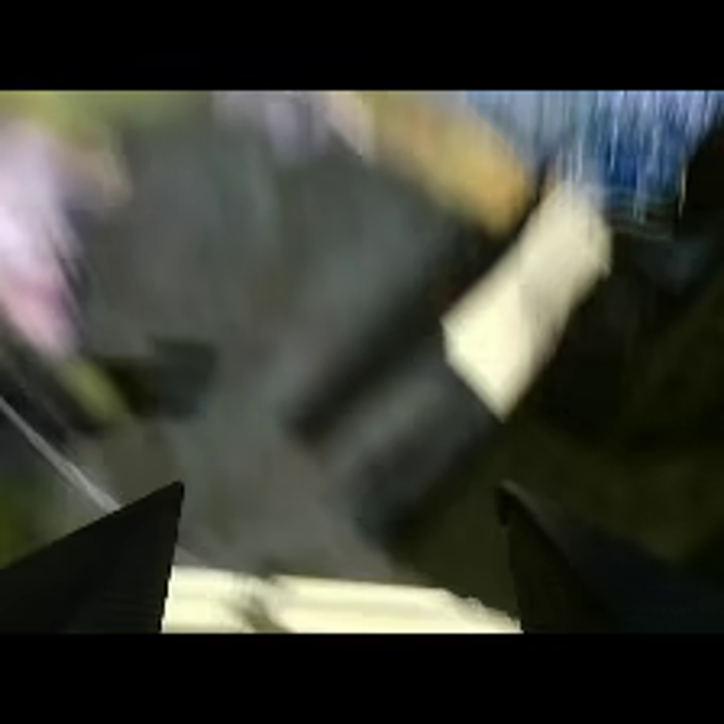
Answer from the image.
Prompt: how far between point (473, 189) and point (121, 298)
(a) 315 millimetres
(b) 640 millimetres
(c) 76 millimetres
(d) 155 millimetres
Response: d

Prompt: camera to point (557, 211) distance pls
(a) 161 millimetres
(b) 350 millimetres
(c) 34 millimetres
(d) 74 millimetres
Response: b

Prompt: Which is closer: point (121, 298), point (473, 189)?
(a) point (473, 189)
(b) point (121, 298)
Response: b

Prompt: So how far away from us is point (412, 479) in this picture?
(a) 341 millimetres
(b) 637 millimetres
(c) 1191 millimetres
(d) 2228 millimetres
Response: a

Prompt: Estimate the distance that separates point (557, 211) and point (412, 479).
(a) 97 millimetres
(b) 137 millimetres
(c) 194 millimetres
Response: b

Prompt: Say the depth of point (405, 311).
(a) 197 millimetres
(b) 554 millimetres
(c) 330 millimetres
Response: c

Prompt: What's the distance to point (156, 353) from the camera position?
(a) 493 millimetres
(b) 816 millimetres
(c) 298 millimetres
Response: c

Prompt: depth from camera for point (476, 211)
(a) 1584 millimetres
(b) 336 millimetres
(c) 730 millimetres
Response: b

